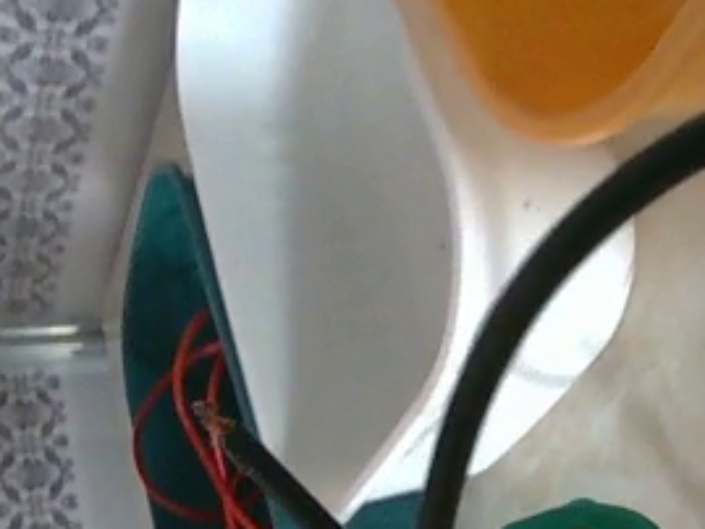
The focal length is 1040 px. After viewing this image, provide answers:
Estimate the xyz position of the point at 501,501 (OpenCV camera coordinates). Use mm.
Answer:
(51, 81, 343)

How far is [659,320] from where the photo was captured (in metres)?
0.269

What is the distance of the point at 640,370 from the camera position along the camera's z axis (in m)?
0.276

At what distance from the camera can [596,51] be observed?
9.31 inches

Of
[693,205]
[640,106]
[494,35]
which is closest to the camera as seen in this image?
[640,106]

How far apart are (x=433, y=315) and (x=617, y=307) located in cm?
11.2

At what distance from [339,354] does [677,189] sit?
162 mm

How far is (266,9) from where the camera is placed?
1.430 feet

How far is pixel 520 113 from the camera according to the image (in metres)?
0.211

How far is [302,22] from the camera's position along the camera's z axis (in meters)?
0.440

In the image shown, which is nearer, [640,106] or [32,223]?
[640,106]

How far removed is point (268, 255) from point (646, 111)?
24.2 cm

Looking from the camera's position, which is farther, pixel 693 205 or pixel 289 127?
pixel 289 127

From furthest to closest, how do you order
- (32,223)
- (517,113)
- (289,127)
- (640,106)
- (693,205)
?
(32,223)
(289,127)
(693,205)
(517,113)
(640,106)

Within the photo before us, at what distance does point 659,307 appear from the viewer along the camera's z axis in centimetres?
26.9

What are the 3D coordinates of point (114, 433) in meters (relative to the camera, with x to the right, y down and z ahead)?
(-0.219, 0.158, 0.971)

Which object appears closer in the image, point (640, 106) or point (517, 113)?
point (640, 106)

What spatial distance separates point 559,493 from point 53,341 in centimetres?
74.8

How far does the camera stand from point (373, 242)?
16.26 inches

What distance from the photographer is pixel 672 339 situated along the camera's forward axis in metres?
0.265

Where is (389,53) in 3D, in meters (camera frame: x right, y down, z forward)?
(0.015, -0.080, 0.401)

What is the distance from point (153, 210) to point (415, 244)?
16.8 cm

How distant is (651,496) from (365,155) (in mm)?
198
